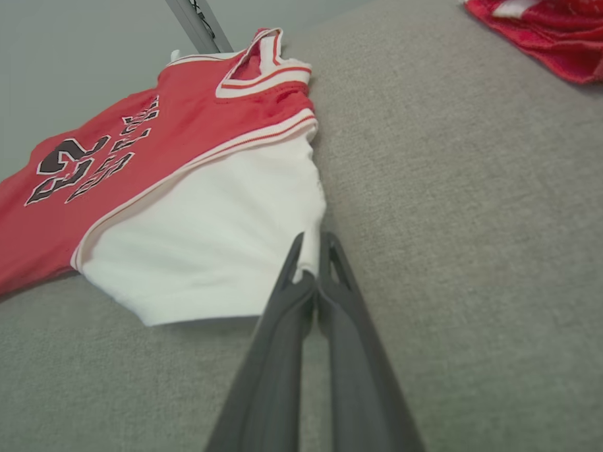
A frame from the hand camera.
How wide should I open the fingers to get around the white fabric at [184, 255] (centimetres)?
about 11.7 cm
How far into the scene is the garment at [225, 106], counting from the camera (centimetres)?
about 24.0 cm
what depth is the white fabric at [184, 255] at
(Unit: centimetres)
about 15.1 cm
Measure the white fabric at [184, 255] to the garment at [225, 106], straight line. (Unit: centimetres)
about 13.6 cm
